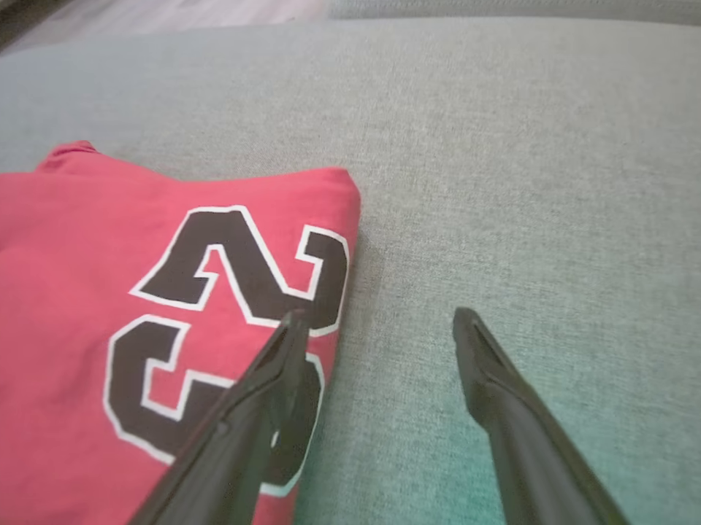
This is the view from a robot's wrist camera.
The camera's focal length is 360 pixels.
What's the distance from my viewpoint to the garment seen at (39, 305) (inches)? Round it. ~6 in
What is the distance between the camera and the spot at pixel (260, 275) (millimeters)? ~126 mm
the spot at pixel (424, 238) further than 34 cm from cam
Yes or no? no
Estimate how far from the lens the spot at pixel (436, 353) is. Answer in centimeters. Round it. ~13 cm
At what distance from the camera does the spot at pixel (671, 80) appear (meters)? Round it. ~0.20 m
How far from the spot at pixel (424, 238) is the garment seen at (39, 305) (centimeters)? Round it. ~16 cm
